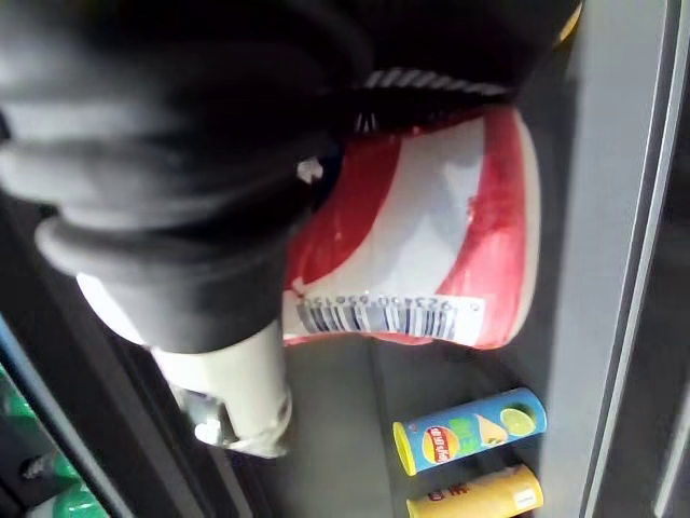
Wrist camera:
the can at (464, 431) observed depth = 0.467 m
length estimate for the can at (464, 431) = 0.217 m
